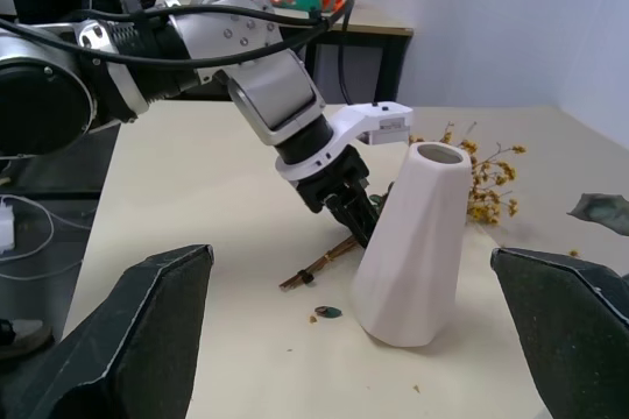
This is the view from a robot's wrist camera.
Tell me how wide the slim vase at (417,242) is.
[A] 12 centimetres
[B] 6 centimetres
[C] 3 centimetres
[D] 2 centimetres
[B]
how long the slim vase at (417,242) in real life
[A] 15 centimetres
[B] 8 centimetres
[A]
